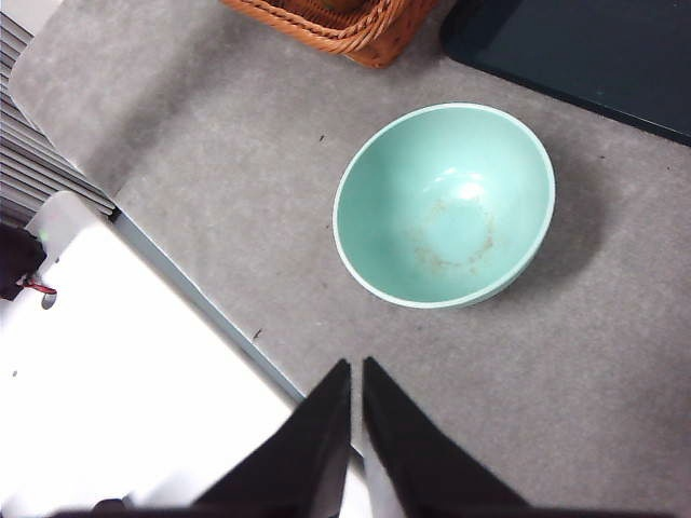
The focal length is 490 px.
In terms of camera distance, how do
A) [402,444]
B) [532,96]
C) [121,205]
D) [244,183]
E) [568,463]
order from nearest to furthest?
[402,444], [568,463], [532,96], [244,183], [121,205]

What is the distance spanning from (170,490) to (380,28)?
336 millimetres

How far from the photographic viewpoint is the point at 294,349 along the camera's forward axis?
0.330 m

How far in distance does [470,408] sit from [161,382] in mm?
226

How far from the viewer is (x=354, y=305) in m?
0.323

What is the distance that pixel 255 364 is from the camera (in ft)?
1.112

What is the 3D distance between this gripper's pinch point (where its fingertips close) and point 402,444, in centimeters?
4.3

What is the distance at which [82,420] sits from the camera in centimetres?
38.2

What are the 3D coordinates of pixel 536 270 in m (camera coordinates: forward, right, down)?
(0.283, 0.106, 0.007)

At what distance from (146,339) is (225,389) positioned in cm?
8.9

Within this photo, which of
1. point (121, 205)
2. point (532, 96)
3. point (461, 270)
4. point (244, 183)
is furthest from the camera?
point (121, 205)

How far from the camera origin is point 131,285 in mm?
408

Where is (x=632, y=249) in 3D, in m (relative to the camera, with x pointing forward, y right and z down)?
(0.266, 0.151, -0.004)

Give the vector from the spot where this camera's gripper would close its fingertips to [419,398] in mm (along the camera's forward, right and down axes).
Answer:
(163, 37, 53)

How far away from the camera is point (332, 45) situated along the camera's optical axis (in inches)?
12.73

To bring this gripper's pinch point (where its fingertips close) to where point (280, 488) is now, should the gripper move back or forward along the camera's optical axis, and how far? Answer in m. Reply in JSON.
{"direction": "back", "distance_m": 0.053}

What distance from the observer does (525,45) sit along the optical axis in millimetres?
330

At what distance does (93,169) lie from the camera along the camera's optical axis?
48.4 cm

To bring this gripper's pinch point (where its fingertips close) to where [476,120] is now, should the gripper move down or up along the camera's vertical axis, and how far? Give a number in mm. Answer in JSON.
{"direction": "up", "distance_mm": 104}

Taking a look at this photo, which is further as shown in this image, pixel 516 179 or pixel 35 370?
pixel 35 370

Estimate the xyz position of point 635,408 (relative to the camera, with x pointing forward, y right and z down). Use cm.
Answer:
(24.2, 13.9, 7.5)

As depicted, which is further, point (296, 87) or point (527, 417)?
point (296, 87)

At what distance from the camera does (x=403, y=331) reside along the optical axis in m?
0.304

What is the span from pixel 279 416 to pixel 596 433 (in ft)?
0.606

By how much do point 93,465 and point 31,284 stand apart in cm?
18.5

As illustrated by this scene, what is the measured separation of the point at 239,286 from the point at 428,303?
0.174 metres
